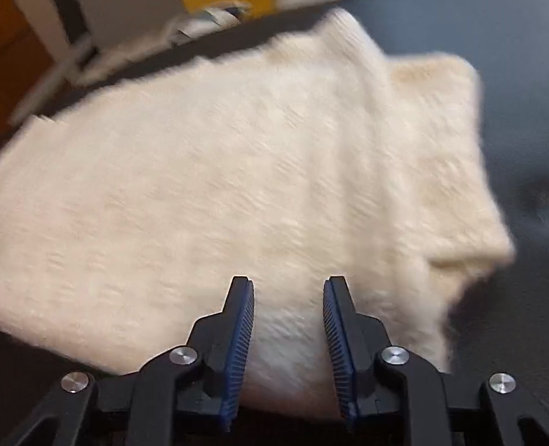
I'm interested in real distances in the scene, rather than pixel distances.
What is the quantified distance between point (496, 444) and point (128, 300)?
145 mm

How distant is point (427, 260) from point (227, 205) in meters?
0.091

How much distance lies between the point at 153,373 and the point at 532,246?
17.4 centimetres

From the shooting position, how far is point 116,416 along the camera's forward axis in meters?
0.067

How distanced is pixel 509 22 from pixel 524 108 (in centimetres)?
15.1

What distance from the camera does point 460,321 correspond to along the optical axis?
0.145 metres

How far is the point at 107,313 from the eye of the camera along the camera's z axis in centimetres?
14.7

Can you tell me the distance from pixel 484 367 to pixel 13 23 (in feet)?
6.244

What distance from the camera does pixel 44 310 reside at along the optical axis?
15.1 centimetres

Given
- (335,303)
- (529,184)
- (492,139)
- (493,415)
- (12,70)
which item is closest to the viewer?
(493,415)

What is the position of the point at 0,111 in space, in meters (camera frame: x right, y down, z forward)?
(-1.155, -0.433, 1.140)

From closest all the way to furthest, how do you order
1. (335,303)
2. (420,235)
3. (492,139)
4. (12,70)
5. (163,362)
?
(163,362) < (335,303) < (420,235) < (492,139) < (12,70)

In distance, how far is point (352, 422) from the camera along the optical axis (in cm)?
6.9

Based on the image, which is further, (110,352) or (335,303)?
(110,352)

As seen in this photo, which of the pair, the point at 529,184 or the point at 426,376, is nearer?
the point at 426,376

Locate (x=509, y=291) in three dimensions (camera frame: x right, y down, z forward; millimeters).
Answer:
(110, 35, 142)

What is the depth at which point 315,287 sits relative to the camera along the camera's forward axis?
132 millimetres

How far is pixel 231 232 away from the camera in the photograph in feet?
0.511

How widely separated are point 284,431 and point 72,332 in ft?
0.345

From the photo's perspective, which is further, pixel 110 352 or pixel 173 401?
pixel 110 352

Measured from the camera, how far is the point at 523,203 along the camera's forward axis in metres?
0.164

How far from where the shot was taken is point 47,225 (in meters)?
0.189

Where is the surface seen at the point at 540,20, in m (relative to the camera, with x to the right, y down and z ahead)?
(0.270, -0.199, 0.248)
